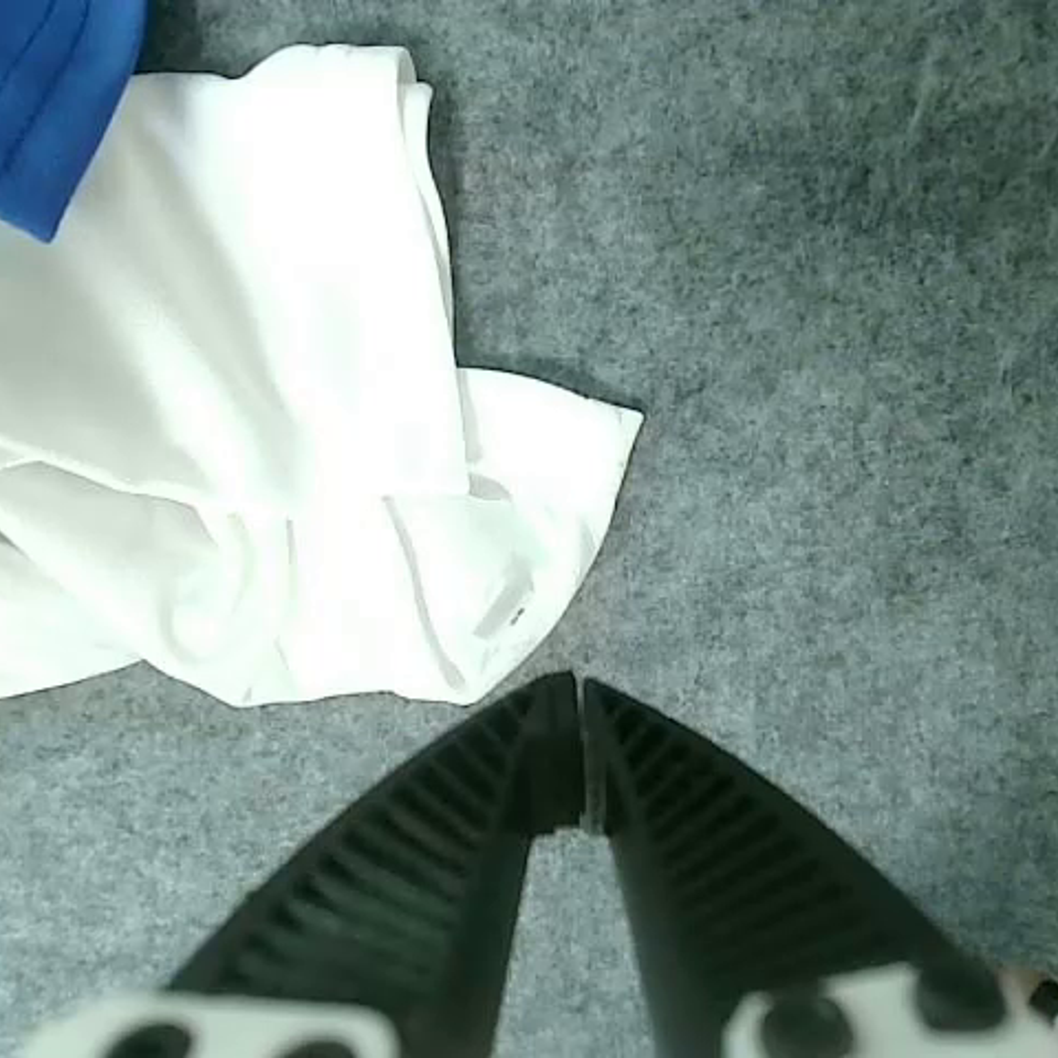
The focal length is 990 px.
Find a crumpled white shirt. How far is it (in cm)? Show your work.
Location: (221, 417)
Opposite edges: (285, 49), (289, 702)
Span in the image = √((289 − 285)² + (702 − 49)²) = 653 px
Physical span ≈ 13.8 cm
Depth = focal length × physical span ÷ span in the image = 990 × 13.8 ÷ 653 = 20.9 cm
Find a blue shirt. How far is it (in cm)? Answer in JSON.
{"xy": [23, 87], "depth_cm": 16.4}
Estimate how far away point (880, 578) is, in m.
0.226
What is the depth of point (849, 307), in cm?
21.2
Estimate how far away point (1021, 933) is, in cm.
24.5
